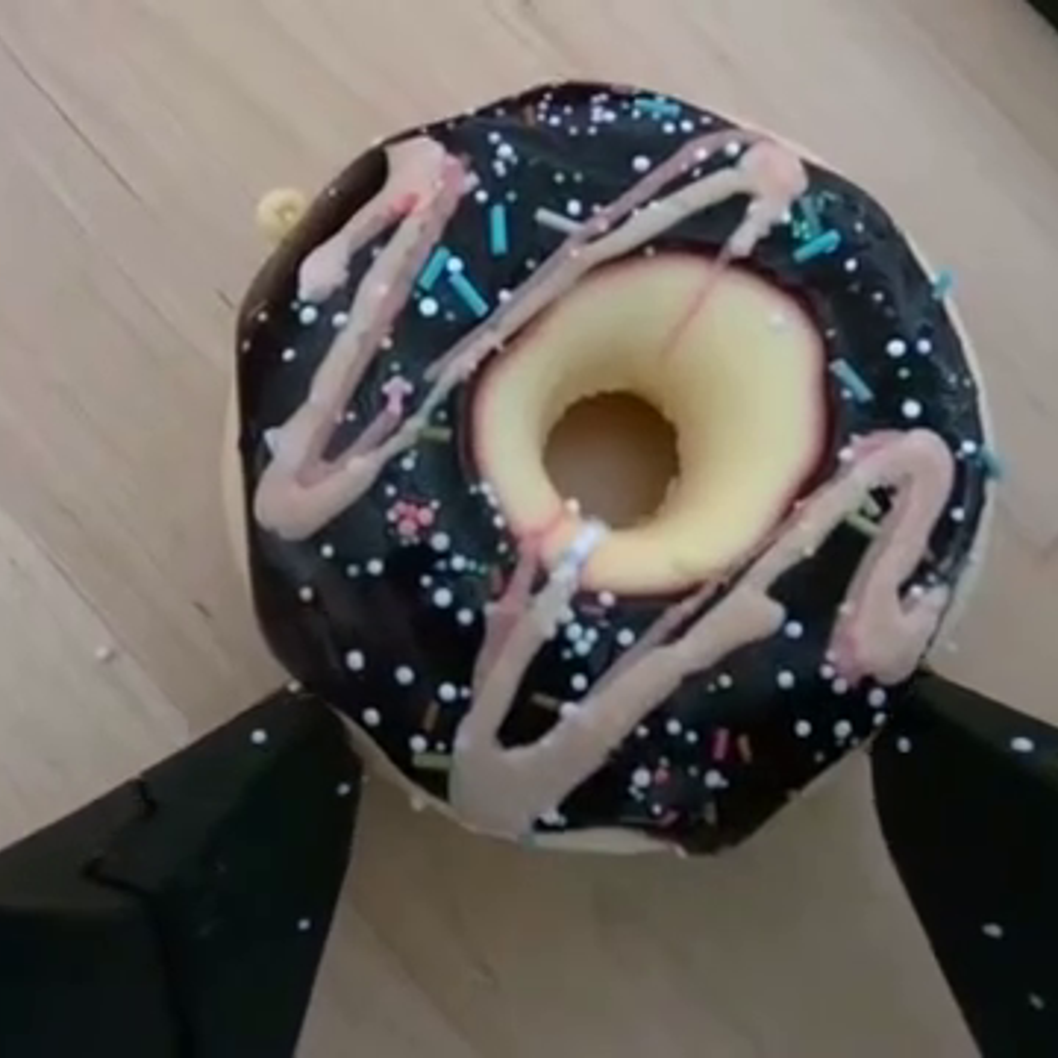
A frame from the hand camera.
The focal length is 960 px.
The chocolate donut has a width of 6.4 centimetres.
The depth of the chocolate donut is 7.4 centimetres.
